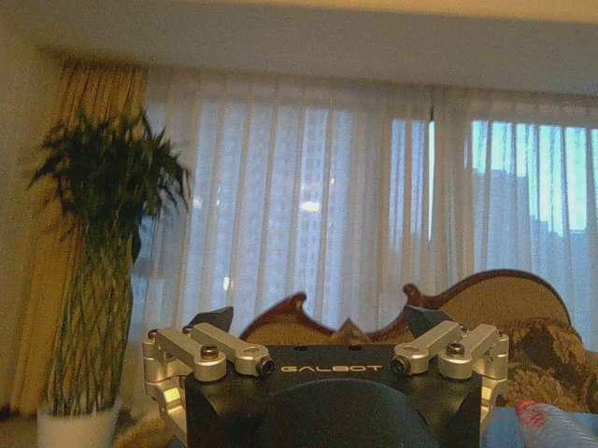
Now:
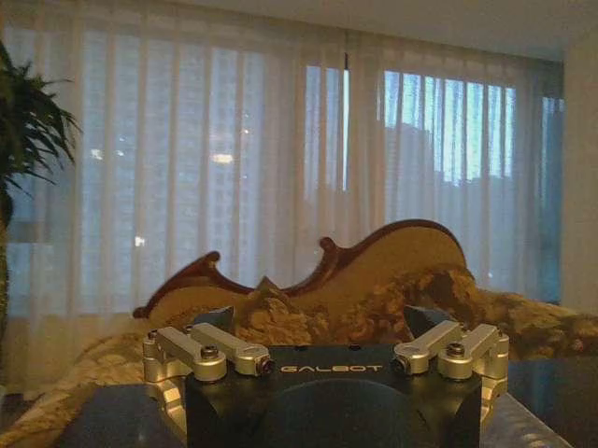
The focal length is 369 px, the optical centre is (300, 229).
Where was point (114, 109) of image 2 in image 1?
[220, 164]
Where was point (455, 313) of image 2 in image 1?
[558, 373]
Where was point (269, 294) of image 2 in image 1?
[351, 335]
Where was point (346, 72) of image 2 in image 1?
[431, 123]
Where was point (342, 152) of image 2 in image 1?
[428, 200]
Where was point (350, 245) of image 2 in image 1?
[436, 292]
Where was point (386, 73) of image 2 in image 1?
[474, 122]
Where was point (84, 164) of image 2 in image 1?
[193, 212]
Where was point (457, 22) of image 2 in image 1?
[549, 70]
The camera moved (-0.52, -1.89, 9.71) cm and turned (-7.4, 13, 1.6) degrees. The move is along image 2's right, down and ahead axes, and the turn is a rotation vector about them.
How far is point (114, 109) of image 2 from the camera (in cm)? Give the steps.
Match in image 1: (220, 164)
Lens distortion: small
With the camera's turn undone = (220, 164) rotated by (7.4, -13, -1.6) degrees = (119, 109)
Parallax in x = 119 − 114 = 5 px, too small to triangulate
Estimated depth ≈ 219.0 cm
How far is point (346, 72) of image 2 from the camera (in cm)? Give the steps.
Match in image 1: (431, 123)
Lens distortion: small
With the camera's turn undone = (431, 123) rotated by (7.4, -13, -1.6) degrees = (342, 74)
Parallax in x = 342 − 346 = -4 px, too small to triangulate
Estimated depth ≈ 253.6 cm
